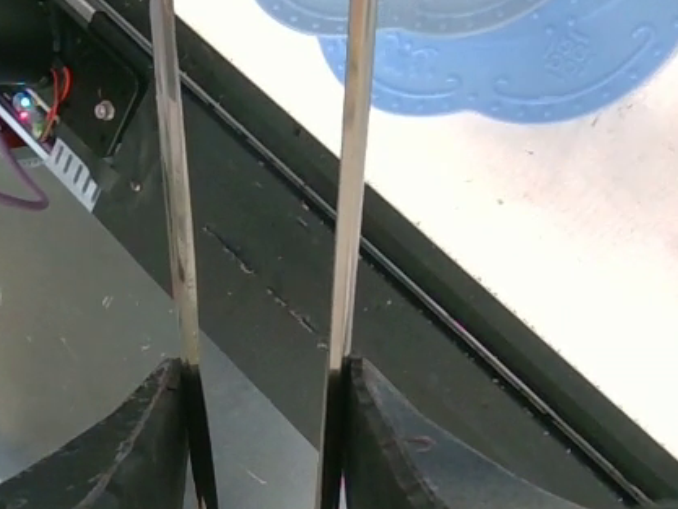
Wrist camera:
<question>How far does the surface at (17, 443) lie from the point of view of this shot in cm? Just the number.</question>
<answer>63.3</answer>
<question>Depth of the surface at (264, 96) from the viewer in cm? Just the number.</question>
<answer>42.7</answer>
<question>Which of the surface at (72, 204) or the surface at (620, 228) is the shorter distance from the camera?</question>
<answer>surface at (620, 228)</answer>
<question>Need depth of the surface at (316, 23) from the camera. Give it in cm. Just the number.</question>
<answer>26.5</answer>
